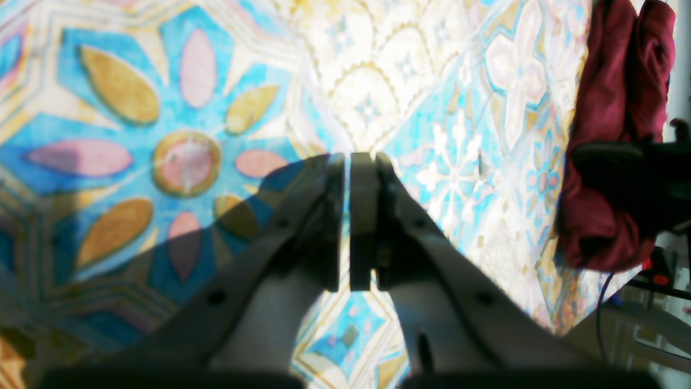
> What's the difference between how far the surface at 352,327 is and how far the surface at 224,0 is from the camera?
approx. 4.6 centimeters
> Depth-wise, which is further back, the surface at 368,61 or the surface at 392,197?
the surface at 368,61
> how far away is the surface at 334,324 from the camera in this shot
approx. 12.6 centimeters
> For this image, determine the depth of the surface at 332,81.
approx. 11.1 centimeters
